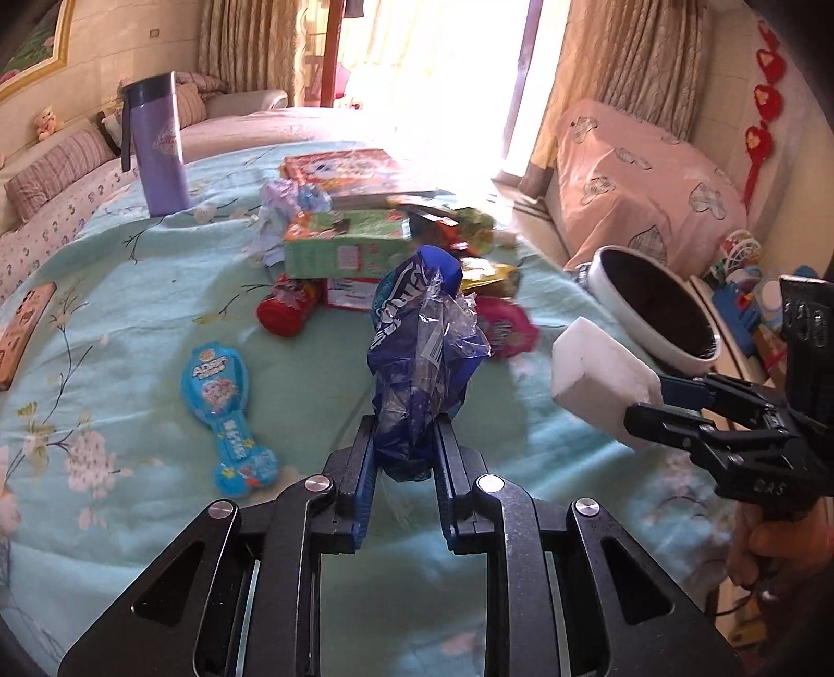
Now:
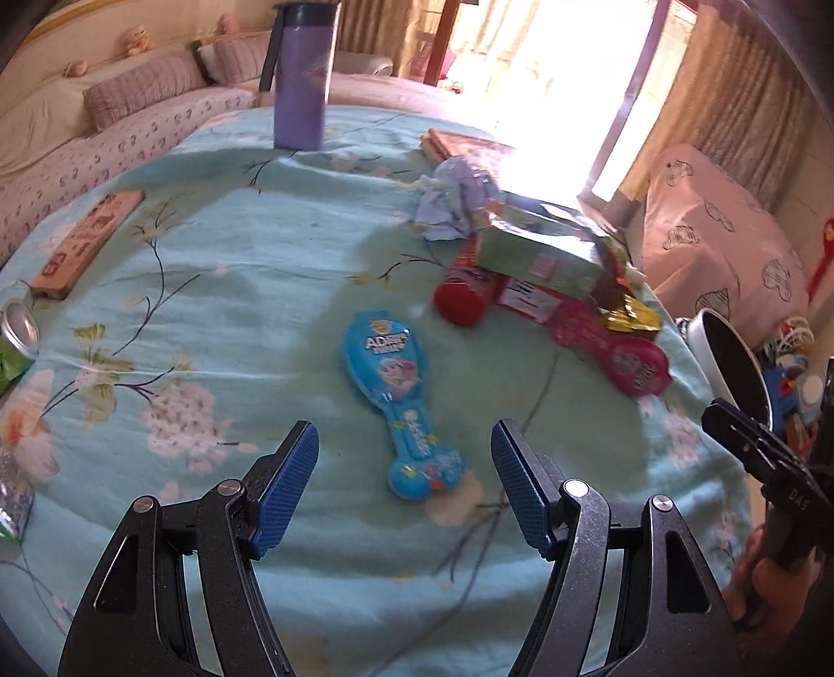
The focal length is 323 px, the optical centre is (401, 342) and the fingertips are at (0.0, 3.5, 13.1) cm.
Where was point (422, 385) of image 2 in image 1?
[241, 398]
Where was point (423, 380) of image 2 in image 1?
[242, 393]
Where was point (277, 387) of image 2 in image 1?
[142, 422]
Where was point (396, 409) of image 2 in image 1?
[218, 422]
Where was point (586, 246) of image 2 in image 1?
[394, 224]
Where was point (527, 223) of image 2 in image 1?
[333, 223]
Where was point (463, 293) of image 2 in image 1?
[274, 308]
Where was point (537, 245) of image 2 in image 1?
[331, 241]
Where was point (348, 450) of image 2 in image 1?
[190, 463]
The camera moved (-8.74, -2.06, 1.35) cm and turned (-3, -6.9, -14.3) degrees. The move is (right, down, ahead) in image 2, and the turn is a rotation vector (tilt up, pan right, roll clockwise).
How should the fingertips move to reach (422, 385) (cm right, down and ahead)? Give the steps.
In image 1: (241, 398)
Lens distortion: too large to triangulate
Estimated depth ≈ 16.7 cm
Right of the camera = (x - centre x) * depth / focal length = (422 - 401) * 16.7 / 323 = 1.1 cm
Down from the camera = (y - centre y) * depth / focal length = (385 - 342) * 16.7 / 323 = 2.2 cm
From the fingertips = (right, down, depth) - fingertips = (1.1, 2.2, 16.7) - (0.0, 3.5, 13.1) = (1.1, -1.3, 3.6) cm
If I closed now, would that point be between the fingertips? no
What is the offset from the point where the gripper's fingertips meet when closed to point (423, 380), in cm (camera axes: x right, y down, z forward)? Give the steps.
In image 1: (242, 393)
Lens distortion: too large to triangulate
Estimated depth ≈ 16.9 cm
Right of the camera = (x - centre x) * depth / focal length = (423 - 401) * 16.9 / 323 = 1.2 cm
Down from the camera = (y - centre y) * depth / focal length = (380 - 342) * 16.9 / 323 = 2.0 cm
From the fingertips = (right, down, depth) - fingertips = (1.2, 2.0, 16.9) - (0.0, 3.5, 13.1) = (1.2, -1.5, 3.8) cm
If I closed now, would that point be between the fingertips? no
